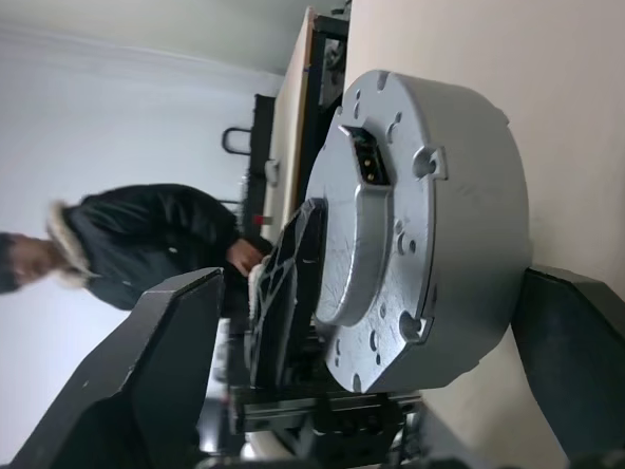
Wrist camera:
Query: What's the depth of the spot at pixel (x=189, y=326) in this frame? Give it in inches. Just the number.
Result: 3.0
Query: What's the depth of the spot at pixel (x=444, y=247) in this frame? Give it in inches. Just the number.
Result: 3.1
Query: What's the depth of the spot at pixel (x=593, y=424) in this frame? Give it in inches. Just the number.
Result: 2.7
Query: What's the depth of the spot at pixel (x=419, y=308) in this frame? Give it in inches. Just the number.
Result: 3.2
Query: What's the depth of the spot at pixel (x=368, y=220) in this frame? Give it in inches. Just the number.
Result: 3.5
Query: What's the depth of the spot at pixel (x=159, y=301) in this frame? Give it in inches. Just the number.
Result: 3.0
